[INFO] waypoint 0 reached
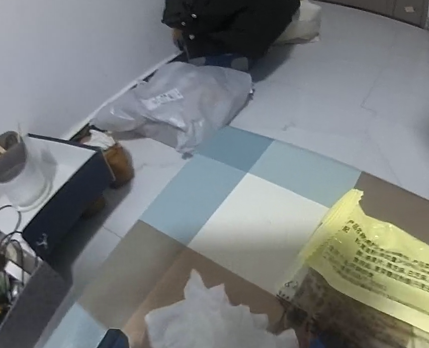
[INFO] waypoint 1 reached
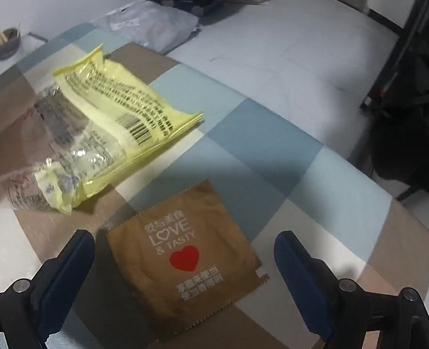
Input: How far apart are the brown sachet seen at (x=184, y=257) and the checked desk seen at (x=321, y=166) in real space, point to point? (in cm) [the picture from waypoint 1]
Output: Around 10 centimetres, point to point.
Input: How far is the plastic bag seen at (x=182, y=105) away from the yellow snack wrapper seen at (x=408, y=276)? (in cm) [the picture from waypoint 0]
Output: It comes to 75 centimetres.
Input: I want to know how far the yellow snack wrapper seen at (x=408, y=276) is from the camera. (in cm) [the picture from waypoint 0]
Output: Looks like 12 centimetres.
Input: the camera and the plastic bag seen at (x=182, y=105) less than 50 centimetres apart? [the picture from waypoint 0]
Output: No
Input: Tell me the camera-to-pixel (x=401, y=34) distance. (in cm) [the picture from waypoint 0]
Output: 148 centimetres.
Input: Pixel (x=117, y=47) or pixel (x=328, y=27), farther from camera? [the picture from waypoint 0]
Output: My answer is pixel (x=328, y=27).
